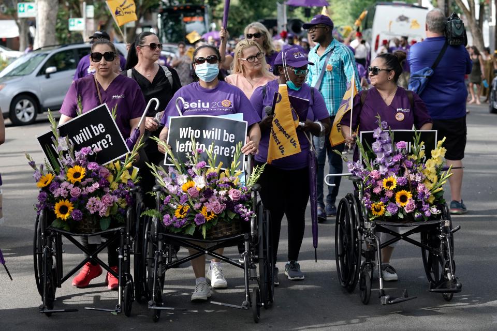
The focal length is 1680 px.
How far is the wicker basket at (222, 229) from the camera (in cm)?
1131.2
